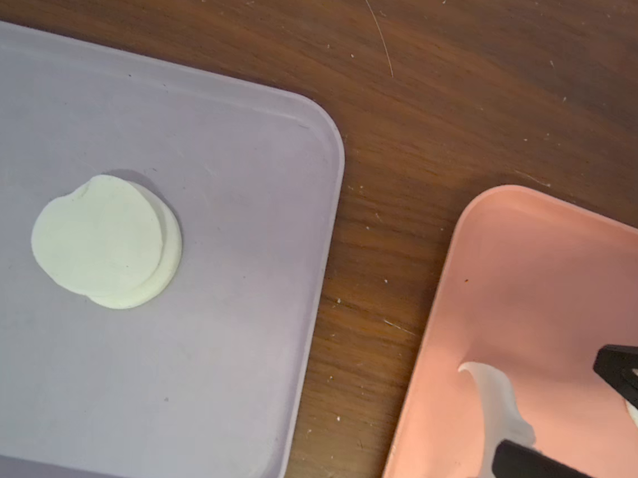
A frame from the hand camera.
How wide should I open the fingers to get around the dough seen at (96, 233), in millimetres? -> Somewhere near 66 mm.
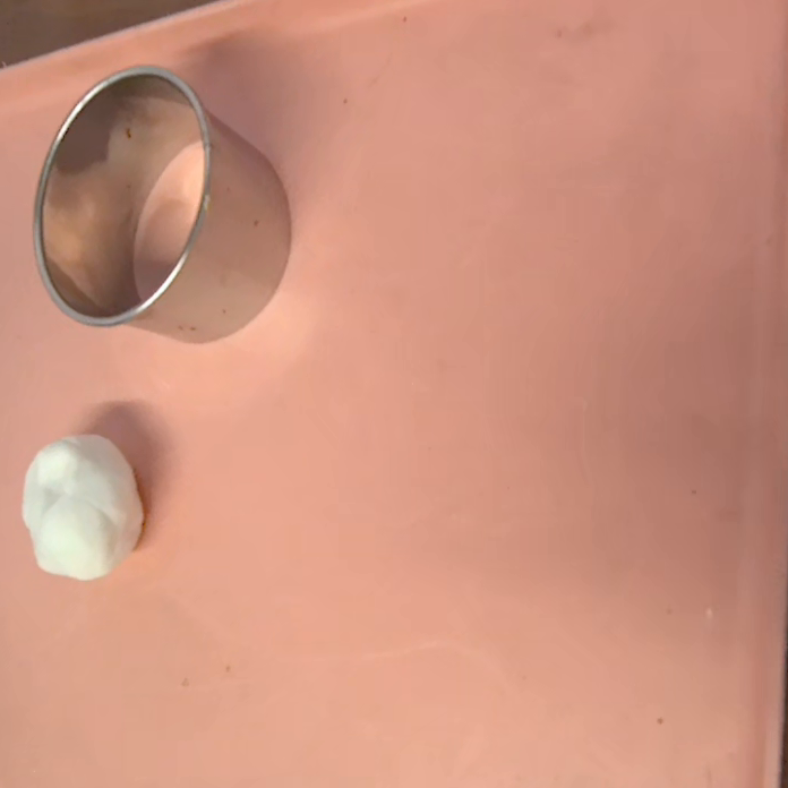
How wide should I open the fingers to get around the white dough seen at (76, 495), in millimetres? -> Somewhere near 37 mm.
